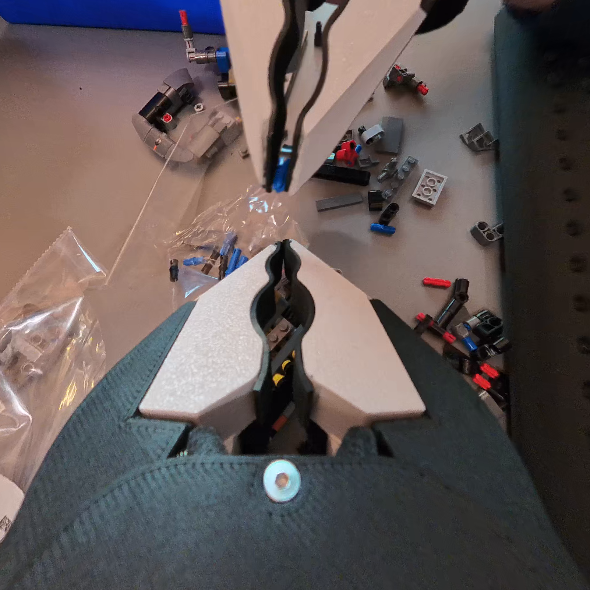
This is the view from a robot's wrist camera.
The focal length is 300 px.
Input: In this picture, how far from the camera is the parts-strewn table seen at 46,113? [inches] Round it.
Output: 10
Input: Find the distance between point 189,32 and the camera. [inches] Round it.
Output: 8
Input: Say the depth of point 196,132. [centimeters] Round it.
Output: 23
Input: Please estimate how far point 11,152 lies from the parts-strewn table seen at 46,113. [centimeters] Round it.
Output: 5
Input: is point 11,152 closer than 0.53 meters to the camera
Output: yes
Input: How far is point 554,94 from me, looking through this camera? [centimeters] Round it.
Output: 19
